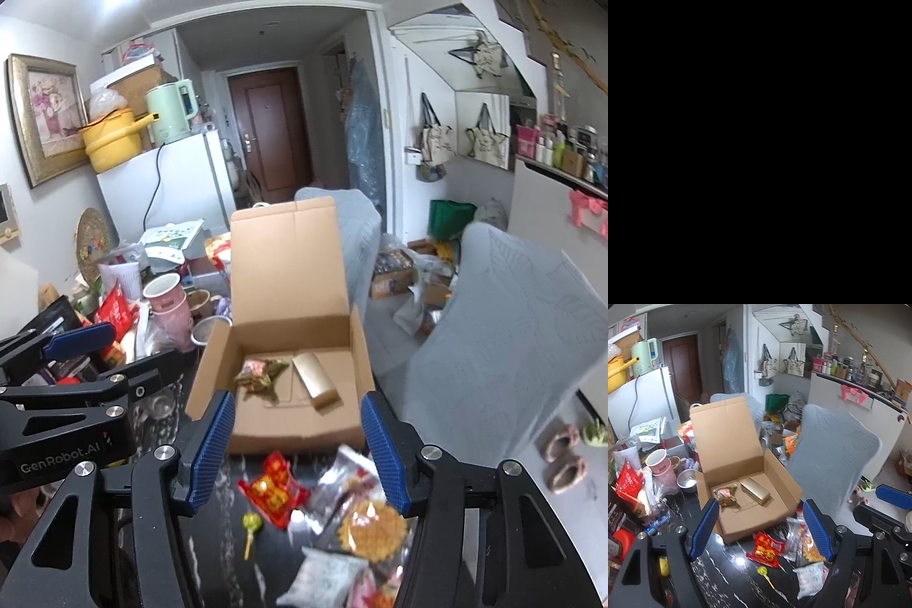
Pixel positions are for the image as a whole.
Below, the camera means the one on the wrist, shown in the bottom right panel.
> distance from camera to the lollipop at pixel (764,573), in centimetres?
Maybe 28.1 centimetres.
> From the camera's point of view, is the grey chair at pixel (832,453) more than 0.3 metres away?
yes
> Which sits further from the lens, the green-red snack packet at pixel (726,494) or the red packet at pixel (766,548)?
The green-red snack packet, it's more distant.
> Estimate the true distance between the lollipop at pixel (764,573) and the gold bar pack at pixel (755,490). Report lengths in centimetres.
approx 26.3 centimetres
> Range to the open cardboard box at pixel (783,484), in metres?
It's about 0.442 metres away.
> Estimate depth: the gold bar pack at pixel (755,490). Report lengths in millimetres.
The depth is 463 millimetres.
